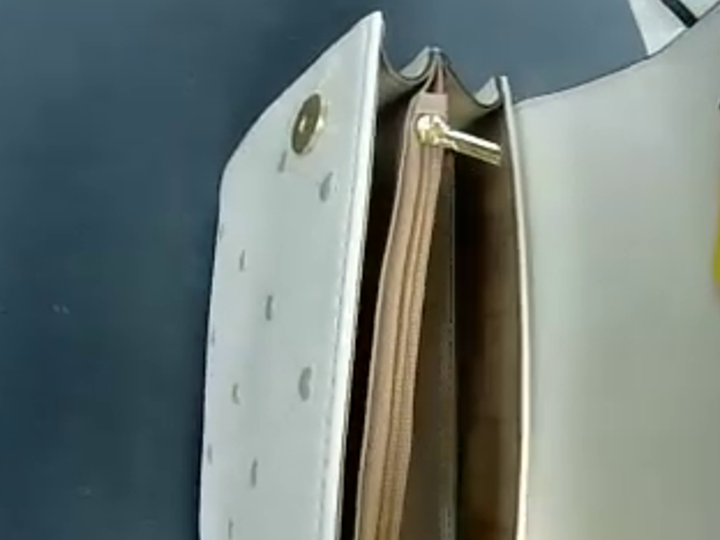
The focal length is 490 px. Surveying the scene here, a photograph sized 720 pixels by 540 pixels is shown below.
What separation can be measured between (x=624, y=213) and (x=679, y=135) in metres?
0.027

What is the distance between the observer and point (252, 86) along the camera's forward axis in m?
0.243

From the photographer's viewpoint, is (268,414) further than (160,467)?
No

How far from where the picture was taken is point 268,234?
0.489 ft

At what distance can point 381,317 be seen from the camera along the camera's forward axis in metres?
0.104

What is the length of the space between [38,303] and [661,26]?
3.384 metres

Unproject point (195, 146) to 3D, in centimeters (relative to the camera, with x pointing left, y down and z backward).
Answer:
(8.0, -6.2, -22.2)

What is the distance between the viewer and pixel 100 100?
0.675 feet

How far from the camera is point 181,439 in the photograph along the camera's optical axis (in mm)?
189

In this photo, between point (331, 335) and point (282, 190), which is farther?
point (282, 190)

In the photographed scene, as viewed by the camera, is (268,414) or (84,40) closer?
(268,414)

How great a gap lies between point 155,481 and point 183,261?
0.095m

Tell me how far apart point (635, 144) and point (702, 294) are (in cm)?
4.5

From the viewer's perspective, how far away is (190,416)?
0.194 meters

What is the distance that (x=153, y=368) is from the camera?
192 mm

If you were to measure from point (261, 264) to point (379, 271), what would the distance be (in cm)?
5.3

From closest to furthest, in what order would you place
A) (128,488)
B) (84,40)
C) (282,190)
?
(282,190), (128,488), (84,40)

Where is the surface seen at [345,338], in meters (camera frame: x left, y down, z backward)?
(0.003, 0.014, -0.101)

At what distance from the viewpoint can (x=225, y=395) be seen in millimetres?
163

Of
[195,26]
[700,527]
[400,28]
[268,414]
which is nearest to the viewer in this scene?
[700,527]

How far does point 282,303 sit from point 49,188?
5.66 inches

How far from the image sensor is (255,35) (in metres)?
0.250

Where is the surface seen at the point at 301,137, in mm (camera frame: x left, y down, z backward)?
(18, -40, -144)
